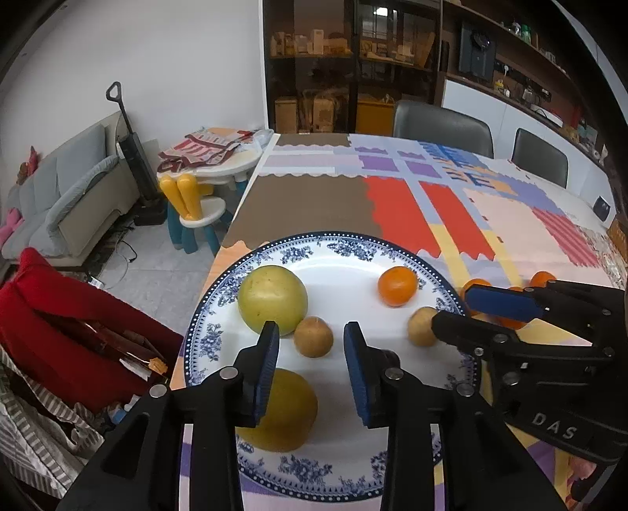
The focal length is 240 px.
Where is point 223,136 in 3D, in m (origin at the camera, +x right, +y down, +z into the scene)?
(-0.498, -0.735, 1.156)

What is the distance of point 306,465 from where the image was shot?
0.102 metres

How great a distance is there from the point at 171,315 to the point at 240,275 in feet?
3.386

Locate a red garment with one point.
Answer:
(59, 333)

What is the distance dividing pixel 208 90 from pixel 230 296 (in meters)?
1.548

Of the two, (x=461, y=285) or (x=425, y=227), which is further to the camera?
(x=425, y=227)

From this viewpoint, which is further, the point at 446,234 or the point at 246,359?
the point at 446,234

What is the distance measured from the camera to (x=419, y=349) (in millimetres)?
157

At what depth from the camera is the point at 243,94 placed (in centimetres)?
113.8

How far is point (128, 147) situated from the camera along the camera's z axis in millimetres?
1100

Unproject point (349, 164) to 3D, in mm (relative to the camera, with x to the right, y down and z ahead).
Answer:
(66, -178, 386)

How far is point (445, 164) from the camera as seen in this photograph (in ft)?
1.385

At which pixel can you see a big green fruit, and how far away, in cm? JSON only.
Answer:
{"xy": [272, 298], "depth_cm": 14.6}

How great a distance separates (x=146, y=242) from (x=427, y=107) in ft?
5.612

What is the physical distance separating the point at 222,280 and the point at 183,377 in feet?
0.278

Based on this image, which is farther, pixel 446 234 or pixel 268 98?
pixel 268 98

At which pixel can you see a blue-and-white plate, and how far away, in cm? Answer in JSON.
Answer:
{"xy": [219, 314], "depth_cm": 17.0}

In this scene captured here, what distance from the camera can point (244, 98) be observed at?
3.813 feet

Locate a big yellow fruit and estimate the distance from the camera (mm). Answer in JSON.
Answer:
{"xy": [291, 413], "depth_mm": 96}

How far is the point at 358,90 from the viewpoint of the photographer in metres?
0.962

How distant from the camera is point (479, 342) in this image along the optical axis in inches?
3.59
